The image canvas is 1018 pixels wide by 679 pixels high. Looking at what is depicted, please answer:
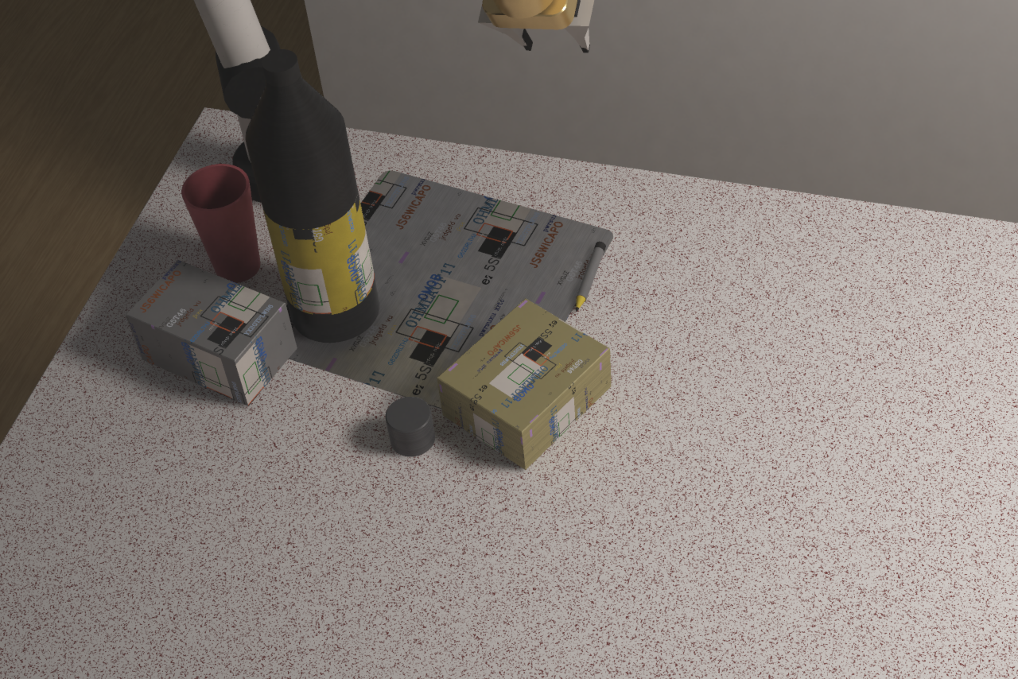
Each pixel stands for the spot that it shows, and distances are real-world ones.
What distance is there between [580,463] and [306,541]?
0.827ft

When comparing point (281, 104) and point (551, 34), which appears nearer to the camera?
point (281, 104)

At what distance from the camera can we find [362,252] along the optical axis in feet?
4.893

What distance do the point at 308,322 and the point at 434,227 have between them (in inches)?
7.37

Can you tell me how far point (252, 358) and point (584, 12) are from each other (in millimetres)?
474

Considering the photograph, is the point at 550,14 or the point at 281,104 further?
the point at 550,14

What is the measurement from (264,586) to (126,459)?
0.202m

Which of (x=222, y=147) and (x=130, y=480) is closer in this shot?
(x=130, y=480)

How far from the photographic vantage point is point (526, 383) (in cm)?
142.4

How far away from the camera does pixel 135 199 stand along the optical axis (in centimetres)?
287.2

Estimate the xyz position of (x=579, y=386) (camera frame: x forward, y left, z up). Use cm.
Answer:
(143.3, -6.3, -4.2)

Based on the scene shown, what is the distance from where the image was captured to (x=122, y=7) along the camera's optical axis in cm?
325.2

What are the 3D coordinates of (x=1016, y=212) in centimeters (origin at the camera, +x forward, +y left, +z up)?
(198.3, -62.9, 15.7)

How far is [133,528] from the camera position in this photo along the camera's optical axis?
1420 mm

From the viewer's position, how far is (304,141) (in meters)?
1.366

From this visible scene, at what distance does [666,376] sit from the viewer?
1.492 metres

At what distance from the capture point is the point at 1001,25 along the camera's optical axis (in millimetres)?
1786
